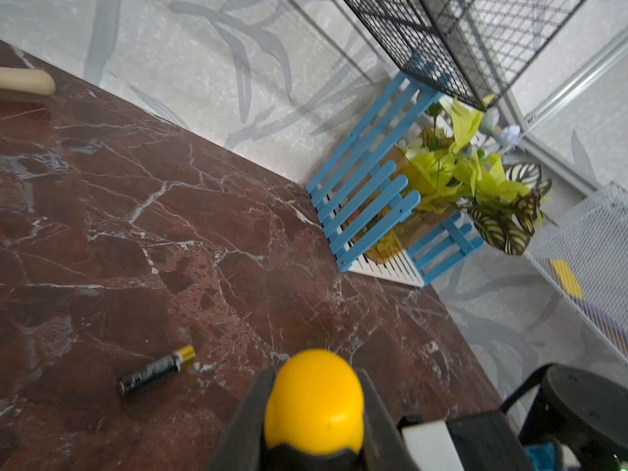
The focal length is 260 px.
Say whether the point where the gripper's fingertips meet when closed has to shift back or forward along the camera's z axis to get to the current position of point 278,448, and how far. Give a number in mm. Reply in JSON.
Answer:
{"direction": "back", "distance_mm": 32}

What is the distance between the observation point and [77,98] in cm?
30.9

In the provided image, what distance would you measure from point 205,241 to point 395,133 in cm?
32.8

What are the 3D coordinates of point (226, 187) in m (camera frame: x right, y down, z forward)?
(-0.130, -0.066, 0.389)

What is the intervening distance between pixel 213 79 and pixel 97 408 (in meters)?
0.417

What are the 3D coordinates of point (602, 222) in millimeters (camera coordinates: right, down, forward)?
(580, -24, 539)

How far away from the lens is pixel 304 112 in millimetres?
500

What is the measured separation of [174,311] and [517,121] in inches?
31.63

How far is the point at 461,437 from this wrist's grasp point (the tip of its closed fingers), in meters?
0.077

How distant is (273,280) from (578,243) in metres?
0.648

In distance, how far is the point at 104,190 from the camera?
25.8 centimetres

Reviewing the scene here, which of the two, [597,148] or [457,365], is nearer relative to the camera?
[457,365]

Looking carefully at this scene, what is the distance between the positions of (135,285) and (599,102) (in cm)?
94.1

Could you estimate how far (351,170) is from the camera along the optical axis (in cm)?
50.1

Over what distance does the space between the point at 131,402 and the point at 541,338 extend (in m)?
0.755

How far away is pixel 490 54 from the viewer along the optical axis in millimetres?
496

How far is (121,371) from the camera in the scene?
0.593 ft

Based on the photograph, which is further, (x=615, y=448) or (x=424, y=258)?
(x=424, y=258)

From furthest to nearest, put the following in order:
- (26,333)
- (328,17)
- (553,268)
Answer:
1. (553,268)
2. (328,17)
3. (26,333)

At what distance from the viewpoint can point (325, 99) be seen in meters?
0.497

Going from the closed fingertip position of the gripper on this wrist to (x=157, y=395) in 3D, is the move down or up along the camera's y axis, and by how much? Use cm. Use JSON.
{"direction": "down", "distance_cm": 5.7}

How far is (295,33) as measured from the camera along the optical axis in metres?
0.407

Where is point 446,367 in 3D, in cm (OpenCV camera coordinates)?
(23.9, 22.5, 48.4)

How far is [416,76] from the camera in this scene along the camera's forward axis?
40.8 cm

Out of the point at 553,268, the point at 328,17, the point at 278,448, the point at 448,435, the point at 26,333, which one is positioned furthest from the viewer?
the point at 553,268

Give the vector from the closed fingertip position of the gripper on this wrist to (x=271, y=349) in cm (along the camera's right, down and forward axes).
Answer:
(-4.2, 5.9, 17.5)

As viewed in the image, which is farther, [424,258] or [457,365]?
[424,258]
